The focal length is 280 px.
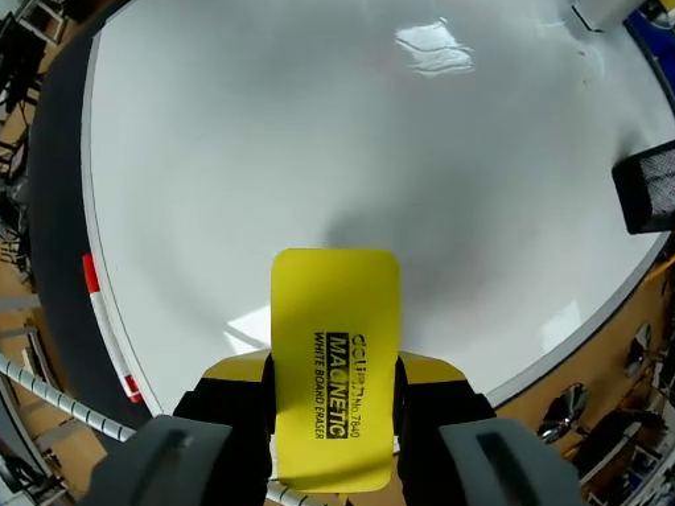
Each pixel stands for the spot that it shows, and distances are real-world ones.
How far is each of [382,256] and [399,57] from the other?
0.17m

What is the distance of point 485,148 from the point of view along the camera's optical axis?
0.559ft

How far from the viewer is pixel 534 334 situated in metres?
0.17

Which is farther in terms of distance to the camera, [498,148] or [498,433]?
[498,148]

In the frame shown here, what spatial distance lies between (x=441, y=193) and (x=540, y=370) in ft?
0.56

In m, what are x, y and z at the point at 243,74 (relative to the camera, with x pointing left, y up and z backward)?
(0.074, 0.138, -0.176)

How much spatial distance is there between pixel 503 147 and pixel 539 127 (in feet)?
0.16

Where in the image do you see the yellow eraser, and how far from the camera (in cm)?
(334, 346), 9.5 cm

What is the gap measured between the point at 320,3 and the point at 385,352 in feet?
0.89

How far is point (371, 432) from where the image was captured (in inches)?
3.55

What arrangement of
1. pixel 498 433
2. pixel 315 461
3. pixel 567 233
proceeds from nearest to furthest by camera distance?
pixel 498 433 → pixel 315 461 → pixel 567 233

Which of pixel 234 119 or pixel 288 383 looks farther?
pixel 234 119

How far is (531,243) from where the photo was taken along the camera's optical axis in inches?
6.68

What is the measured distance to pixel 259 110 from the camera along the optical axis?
0.18 m

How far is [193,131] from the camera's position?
0.18m

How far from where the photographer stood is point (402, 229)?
173 millimetres

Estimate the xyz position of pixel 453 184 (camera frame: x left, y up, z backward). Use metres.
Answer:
(-0.078, 0.045, -0.172)

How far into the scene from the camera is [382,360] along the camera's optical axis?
0.311 ft
